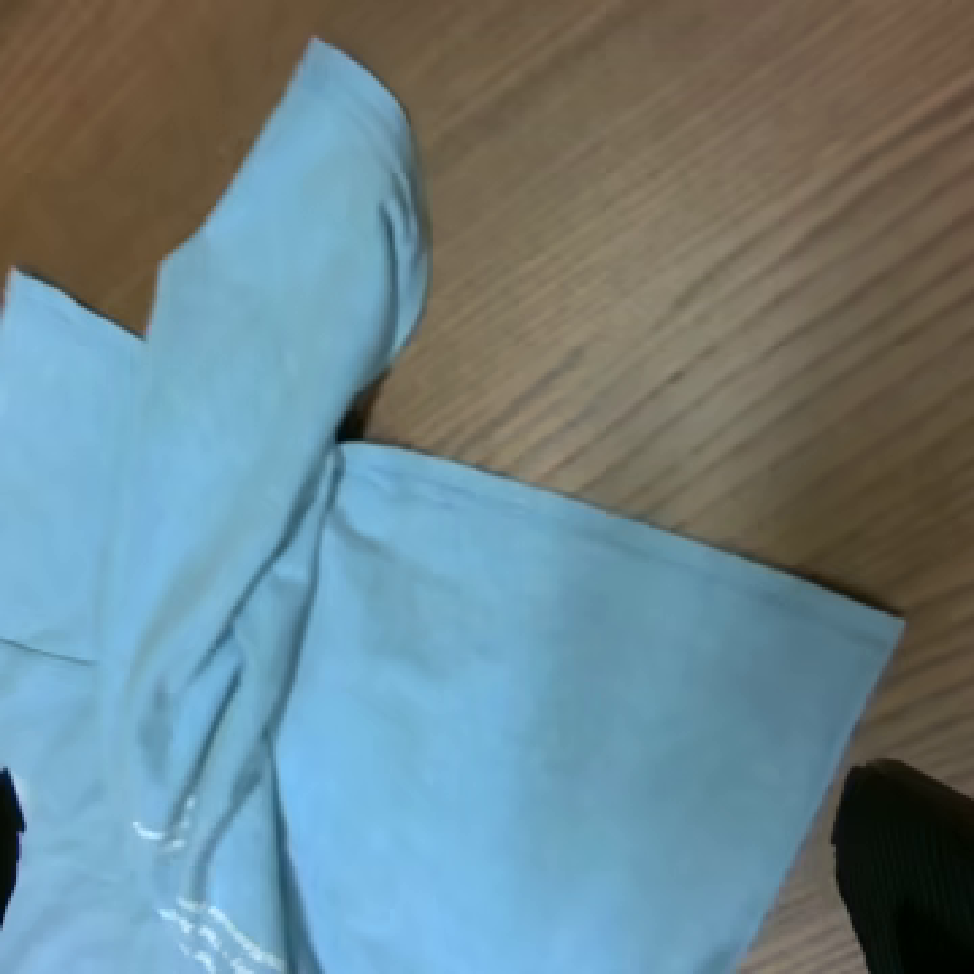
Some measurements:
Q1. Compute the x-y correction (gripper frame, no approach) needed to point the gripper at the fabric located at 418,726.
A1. 4 mm to the left, 145 mm down

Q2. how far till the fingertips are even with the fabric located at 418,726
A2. 186 mm

